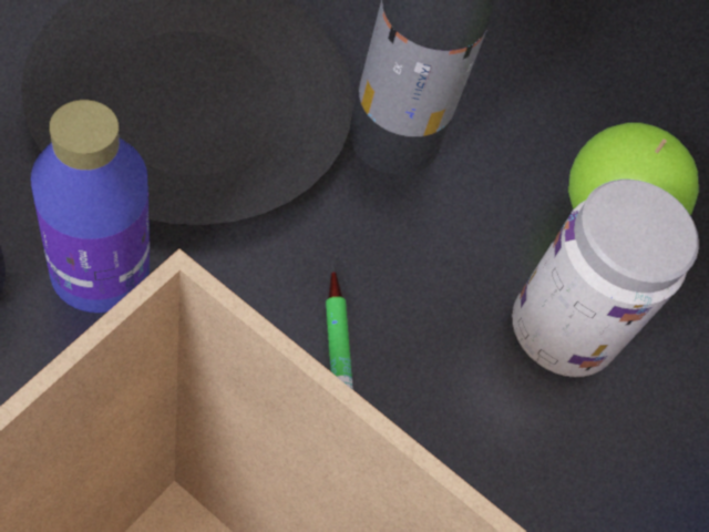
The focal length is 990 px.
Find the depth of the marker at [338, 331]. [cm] 55.2 cm
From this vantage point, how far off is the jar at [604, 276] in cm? 48.7 cm
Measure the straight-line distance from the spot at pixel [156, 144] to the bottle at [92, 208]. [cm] 14.6 cm
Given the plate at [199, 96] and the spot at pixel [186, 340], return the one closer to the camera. The spot at pixel [186, 340]
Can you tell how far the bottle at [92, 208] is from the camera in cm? 46.5 cm
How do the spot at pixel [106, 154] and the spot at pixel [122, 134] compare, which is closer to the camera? The spot at pixel [106, 154]
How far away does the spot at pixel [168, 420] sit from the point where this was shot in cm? 42.3 cm
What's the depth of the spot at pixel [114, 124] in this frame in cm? 45.2 cm
